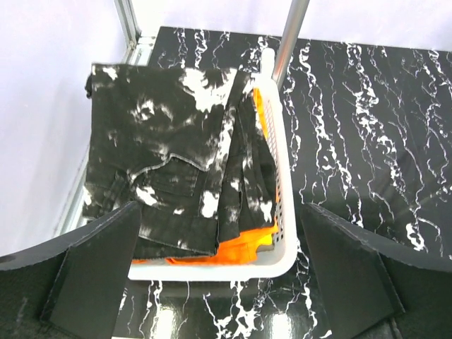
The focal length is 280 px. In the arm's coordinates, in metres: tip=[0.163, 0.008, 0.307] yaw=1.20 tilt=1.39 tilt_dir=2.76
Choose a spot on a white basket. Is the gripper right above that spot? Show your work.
White basket: pixel (284, 233)
Where the gripper would land: (218, 274)
Gap right in the image ≈ 0.085 m
Gap up in the image ≈ 0.052 m
Image right, in the arm's axes = (cos(yaw), sin(yaw)) = (cos(1.20), sin(1.20)) = (0.362, 0.932)
Image up, in the arm's axes = (-sin(yaw), cos(yaw)) = (-0.932, 0.362)
Move = gap right × image right + gap up × image up = 0.085 × (0.362, 0.932) + 0.052 × (-0.932, 0.362) = (-0.018, 0.098) m
New position = tip + move = (0.163, 0.008) + (-0.018, 0.098) = (0.145, 0.106) m
Distance to move = √((-0.018)² + 0.098²) = 0.100 m
Lined up (within 0.02 m)? 0.100 ≥ 0.02, so no
